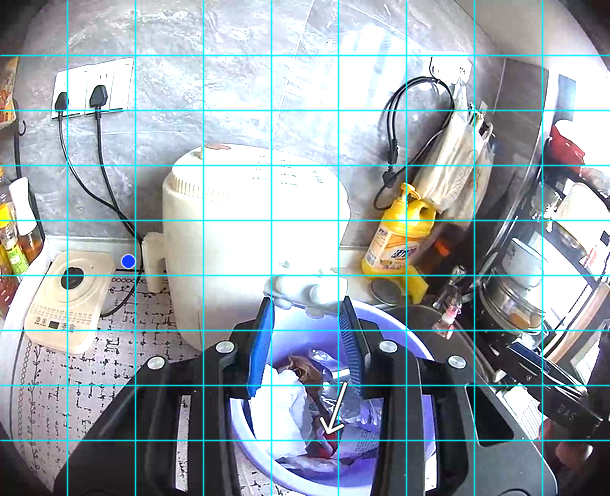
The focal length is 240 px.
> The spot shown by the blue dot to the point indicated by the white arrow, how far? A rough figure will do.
45 cm
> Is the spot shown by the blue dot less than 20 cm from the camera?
No
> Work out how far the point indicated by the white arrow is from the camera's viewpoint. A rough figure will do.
17 cm
